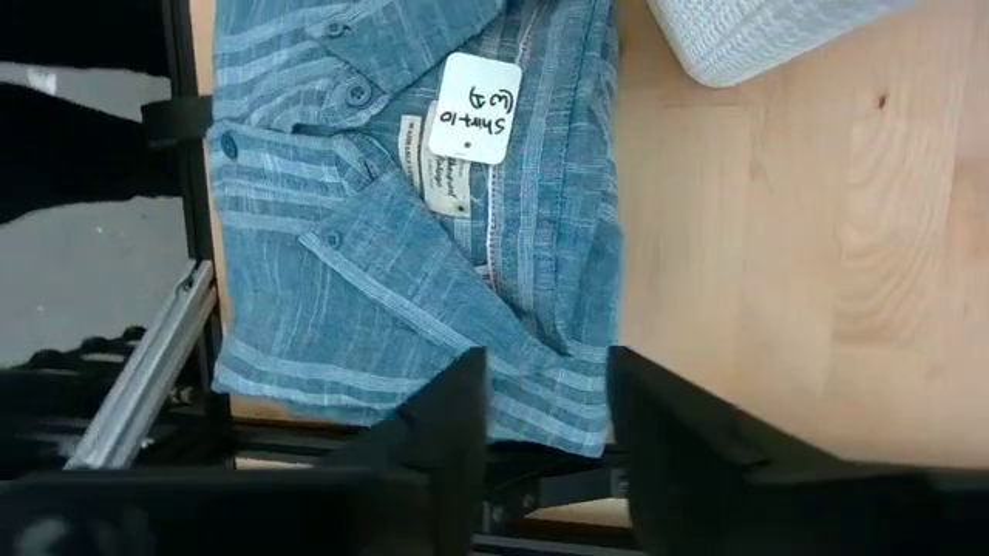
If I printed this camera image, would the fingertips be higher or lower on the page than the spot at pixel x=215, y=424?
Higher

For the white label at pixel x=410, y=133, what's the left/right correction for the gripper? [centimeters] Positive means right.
-5.1

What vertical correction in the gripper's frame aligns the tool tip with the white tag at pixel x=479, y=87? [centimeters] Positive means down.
-5.9

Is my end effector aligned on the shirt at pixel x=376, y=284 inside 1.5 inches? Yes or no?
No

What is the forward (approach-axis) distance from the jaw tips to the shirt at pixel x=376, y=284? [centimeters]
13.0

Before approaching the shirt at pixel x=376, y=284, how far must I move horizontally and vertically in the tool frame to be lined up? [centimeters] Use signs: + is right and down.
-6.9, 3.1

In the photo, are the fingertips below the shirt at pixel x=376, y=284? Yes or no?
Yes

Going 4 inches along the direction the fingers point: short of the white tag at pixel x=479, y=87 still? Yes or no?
Yes

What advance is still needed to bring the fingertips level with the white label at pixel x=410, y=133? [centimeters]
14.4

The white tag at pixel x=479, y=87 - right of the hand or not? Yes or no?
No

